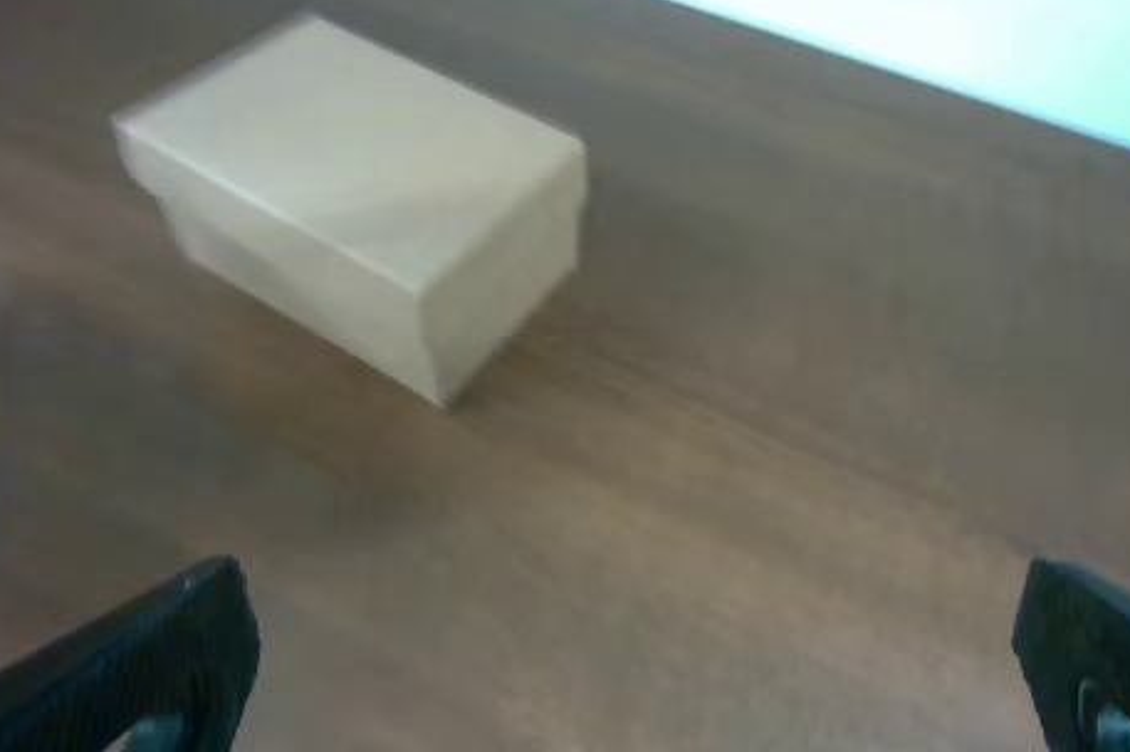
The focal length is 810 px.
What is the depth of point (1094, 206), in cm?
61.6
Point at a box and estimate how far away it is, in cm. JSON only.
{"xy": [367, 191], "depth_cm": 39.2}
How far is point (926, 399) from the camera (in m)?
0.476
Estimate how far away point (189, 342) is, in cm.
44.6
